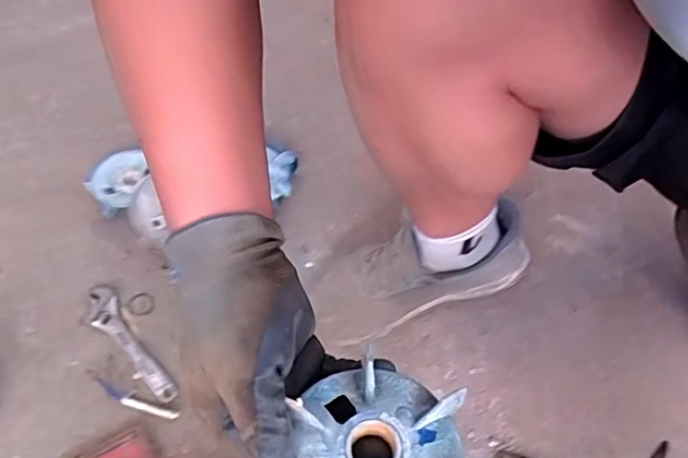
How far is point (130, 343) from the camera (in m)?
0.715
